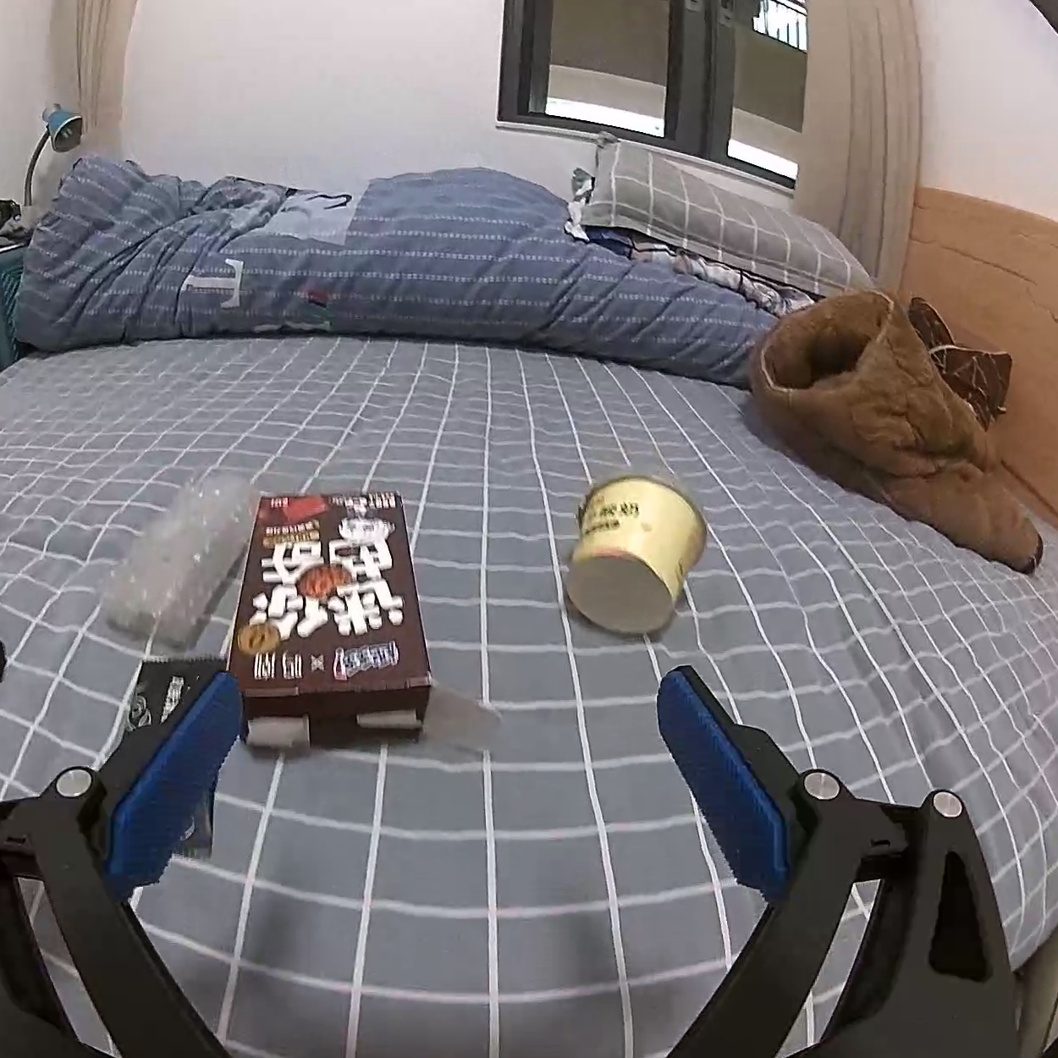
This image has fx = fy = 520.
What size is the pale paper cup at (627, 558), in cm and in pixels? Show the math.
Actual size ≈ 9.6 cm
Opposite edges: (597, 627), (662, 480)
Apparent size = √((662 - 597)² + (627 - 480)²) = 161 px
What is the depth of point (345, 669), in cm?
21.6
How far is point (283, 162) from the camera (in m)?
0.94
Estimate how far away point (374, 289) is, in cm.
76.3
